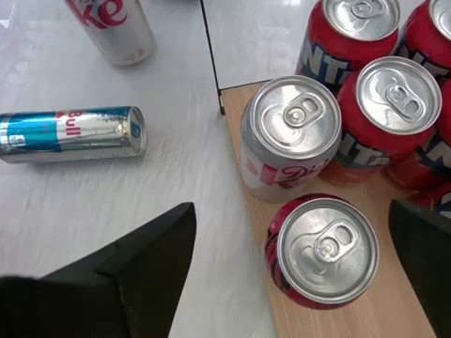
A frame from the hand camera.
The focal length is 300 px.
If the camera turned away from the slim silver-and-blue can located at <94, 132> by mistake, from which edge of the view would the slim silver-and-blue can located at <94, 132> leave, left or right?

Left.

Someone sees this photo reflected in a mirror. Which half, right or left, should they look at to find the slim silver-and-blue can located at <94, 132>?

Right.

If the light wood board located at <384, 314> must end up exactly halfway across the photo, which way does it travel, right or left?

Left.

